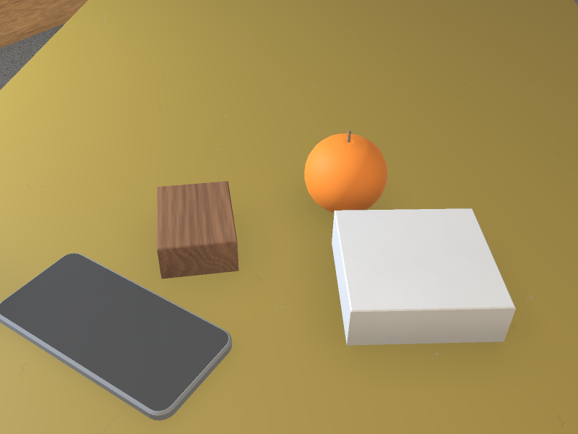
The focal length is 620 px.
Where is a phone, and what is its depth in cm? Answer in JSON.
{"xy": [117, 333], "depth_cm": 40.4}
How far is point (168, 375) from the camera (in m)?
0.380
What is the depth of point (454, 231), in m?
0.450
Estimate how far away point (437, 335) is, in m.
0.407
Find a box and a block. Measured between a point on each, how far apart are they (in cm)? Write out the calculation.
Box: at (417, 278), depth: about 41.2 cm
Block: at (196, 230), depth: about 45.2 cm
Offset across the image: about 15.6 cm
Depth offset = 45.2 - 41.2 = 4.0 cm
Straight-line distance = sqrt(offset across the image^2 + depth offset^2) = sqrt(15.6^2 + 4.0^2) = 16.1 cm
